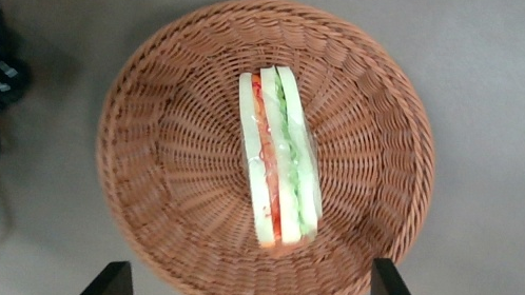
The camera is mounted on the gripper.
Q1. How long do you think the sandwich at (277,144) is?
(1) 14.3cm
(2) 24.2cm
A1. 1

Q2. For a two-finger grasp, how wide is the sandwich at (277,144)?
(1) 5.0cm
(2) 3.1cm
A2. 1

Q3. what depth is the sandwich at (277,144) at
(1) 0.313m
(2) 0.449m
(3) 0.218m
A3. 1

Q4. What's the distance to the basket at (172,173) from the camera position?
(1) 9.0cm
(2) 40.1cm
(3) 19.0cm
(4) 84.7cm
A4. 2

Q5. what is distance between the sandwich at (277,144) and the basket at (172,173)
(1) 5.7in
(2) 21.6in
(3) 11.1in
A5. 1

